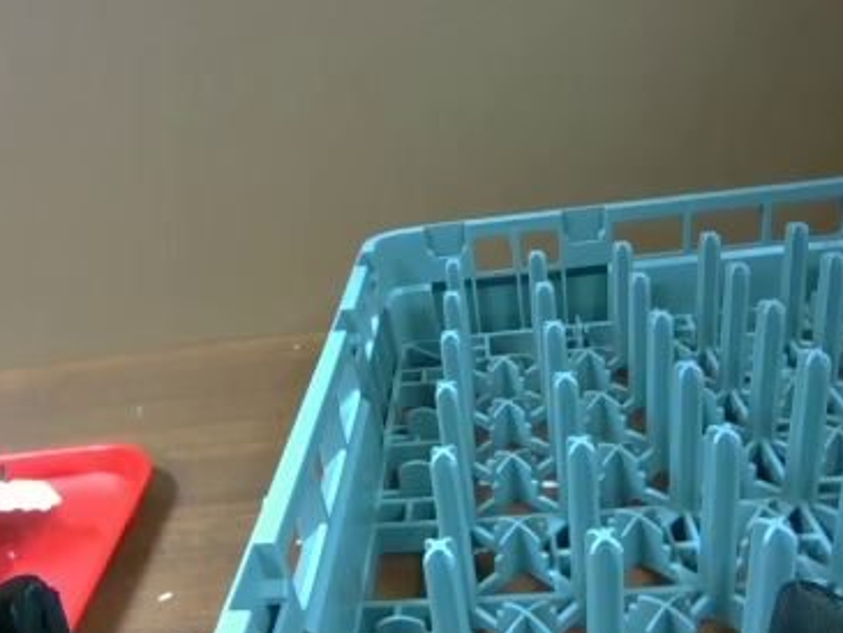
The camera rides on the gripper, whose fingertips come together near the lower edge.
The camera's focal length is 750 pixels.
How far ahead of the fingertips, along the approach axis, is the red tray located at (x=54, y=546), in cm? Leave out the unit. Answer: 26.1
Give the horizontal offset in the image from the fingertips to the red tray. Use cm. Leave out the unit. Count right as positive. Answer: -20.4
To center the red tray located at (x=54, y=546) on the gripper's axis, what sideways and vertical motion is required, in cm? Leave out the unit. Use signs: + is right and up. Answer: [-20.4, -20.9]
